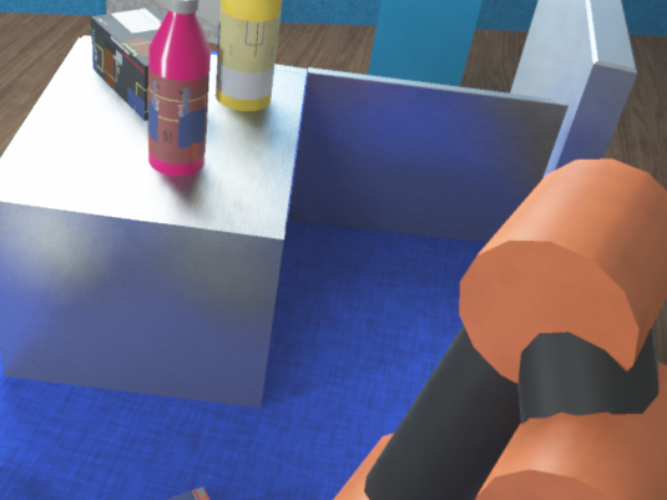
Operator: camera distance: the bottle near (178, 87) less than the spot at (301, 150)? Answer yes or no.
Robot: yes
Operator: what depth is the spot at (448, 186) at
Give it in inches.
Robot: approx. 47.3 in
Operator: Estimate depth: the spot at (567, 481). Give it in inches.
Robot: approx. 17.1 in
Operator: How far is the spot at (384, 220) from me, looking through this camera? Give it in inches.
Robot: approx. 48.7 in
